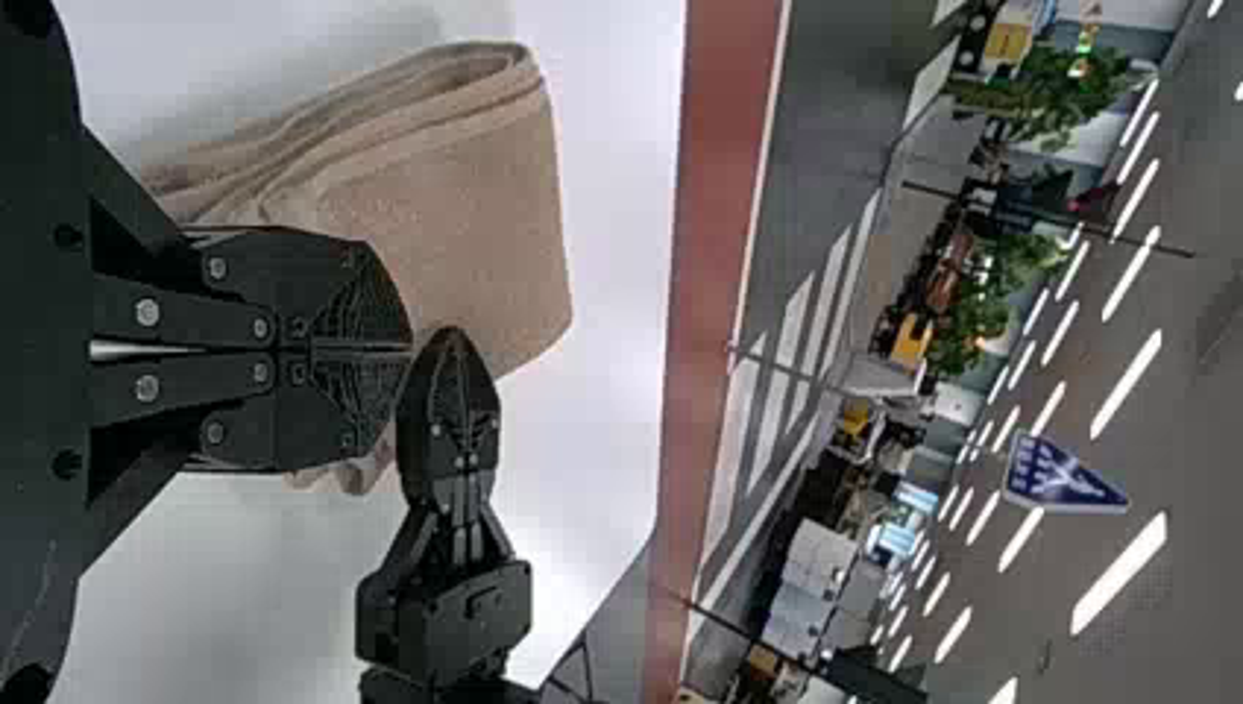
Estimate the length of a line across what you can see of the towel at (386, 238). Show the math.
Real size: about 12.6 cm
Edges: (327, 94), (427, 335)
Apparent size = sqrt((427 - 327)^2 + (335 - 94)^2) = 261 px
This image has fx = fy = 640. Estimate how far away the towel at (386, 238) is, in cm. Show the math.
Distance from the camera = focal length * real size / apparent size = 640 * 12.6 / 261 = 30.9 cm
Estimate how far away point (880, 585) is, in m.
8.685
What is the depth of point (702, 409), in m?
4.041
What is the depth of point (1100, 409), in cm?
630.5
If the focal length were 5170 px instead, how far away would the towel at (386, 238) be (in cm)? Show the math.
Distance from the camera = focal length * real size / apparent size = 5170 * 12.6 / 261 = 249.6 cm
